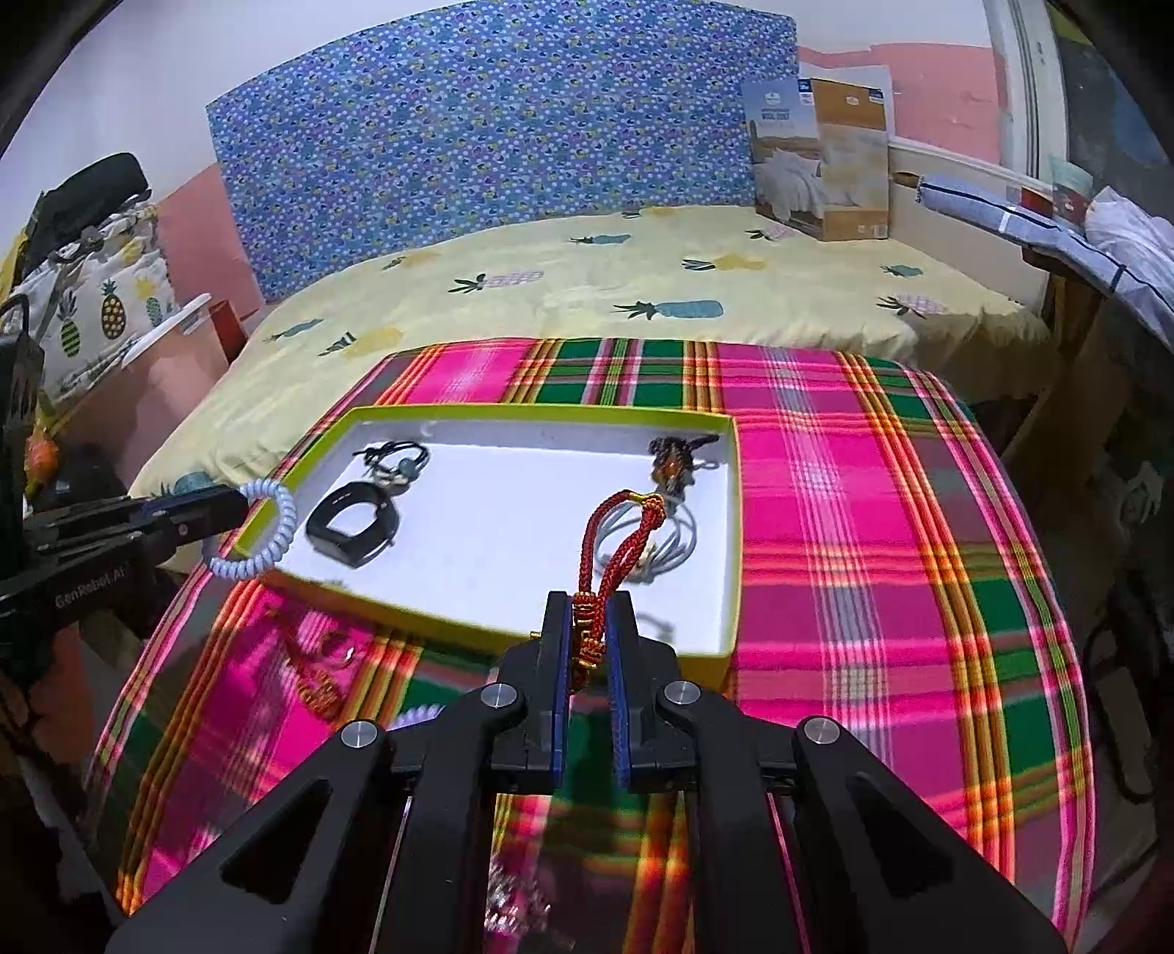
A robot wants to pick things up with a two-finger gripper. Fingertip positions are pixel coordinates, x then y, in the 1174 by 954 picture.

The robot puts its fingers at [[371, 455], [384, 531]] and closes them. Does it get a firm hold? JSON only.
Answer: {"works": false, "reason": "finger_hits_object"}

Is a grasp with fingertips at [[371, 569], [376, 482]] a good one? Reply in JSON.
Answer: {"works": false, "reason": "blocked"}

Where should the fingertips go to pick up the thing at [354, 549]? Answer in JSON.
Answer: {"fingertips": [[331, 568], [398, 495]]}

